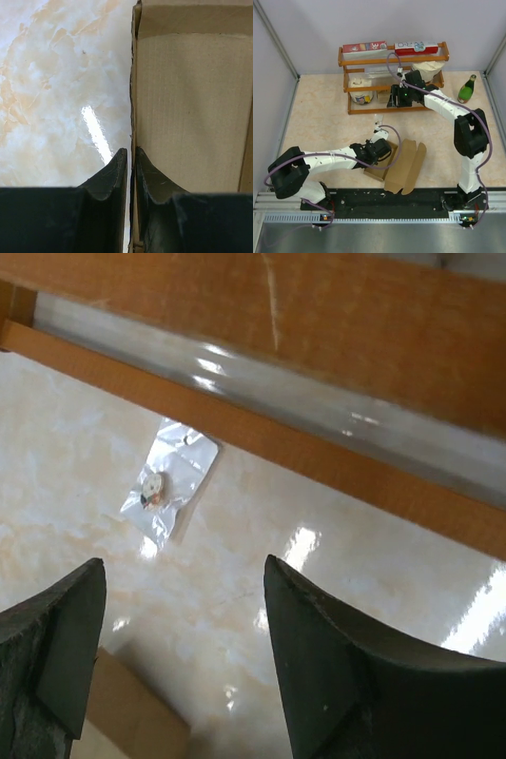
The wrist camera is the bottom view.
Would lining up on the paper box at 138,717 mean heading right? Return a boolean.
false
